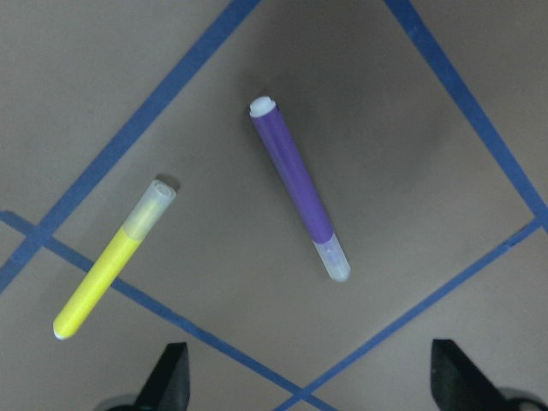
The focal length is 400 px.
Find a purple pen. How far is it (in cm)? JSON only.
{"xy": [267, 117], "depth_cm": 21.2}
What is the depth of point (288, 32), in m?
0.20
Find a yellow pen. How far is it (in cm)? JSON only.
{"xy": [158, 196], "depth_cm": 22.7}
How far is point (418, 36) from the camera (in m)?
0.21
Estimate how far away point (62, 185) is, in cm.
22.9
